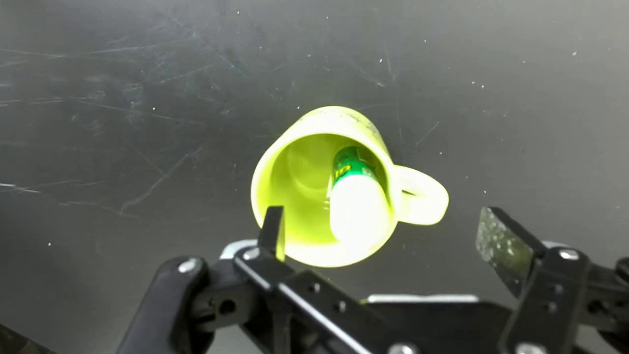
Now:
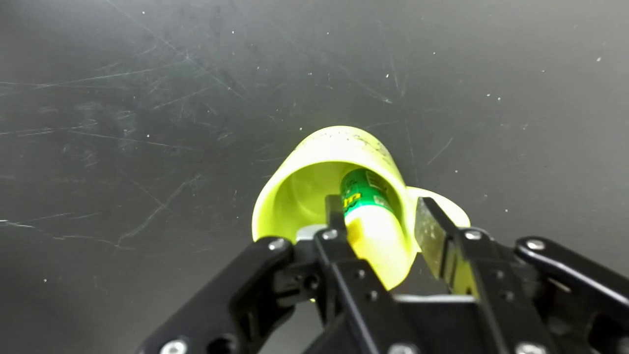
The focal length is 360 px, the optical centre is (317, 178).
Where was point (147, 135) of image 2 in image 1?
[153, 108]
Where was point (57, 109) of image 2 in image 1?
[67, 79]
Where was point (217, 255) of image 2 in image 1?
[215, 225]
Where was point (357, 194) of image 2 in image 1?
[347, 166]
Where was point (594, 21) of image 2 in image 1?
[573, 18]
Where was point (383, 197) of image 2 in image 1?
[370, 169]
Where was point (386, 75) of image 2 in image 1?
[380, 60]
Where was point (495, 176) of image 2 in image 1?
[477, 158]
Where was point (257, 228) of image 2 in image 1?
[256, 191]
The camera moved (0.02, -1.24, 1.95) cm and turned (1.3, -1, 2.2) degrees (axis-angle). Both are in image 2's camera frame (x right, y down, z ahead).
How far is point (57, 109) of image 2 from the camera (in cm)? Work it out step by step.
Match in image 1: (67, 79)
Lens distortion: small
With the camera's turn undone = (67, 79) rotated by (-1.3, 1, -2.2) degrees = (74, 98)
Parallax in x = 74 - 57 = 17 px
Pixels from centre = 74 - 317 = -243 px
Depth = (focal length * move right - pixels from centre * move ahead) / parallax = (360 * 0.02 - (-243) * 1.95) / 17 = (7.2 - (-473.85)) / 17 = 481.05 / 17 = 28.3 cm
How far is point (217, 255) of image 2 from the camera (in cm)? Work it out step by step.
Match in image 1: (215, 225)
Lens distortion: small
With the camera's turn undone = (215, 225) rotated by (-1.3, 1, -2.2) degrees = (223, 237)
Parallax in y = 237 - 255 = -18 px
Pixels from centre = 237 - 178 = 59 px
Depth = (focal length * move down - pixels from centre * move ahead) / parallax = (360 * (-1.24) - 59 * 1.95) / (-18) = (-446.4 - 115.05) / (-18) = -561.45 / (-18) = 31.2 cm
